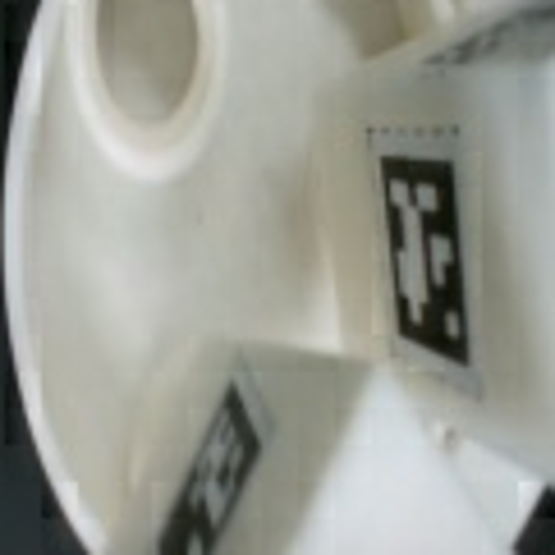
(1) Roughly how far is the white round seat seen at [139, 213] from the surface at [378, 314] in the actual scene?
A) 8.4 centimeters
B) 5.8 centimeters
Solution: B
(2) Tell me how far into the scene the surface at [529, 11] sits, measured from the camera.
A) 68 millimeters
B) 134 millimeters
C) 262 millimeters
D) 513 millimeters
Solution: B
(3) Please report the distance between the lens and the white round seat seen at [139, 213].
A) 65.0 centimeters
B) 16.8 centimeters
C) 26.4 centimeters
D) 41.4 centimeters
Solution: B
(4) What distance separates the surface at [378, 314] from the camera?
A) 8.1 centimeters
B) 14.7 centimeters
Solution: B
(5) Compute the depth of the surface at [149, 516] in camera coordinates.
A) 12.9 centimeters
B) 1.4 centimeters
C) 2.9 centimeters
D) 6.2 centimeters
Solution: A
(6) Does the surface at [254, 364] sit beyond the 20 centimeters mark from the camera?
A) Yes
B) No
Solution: B
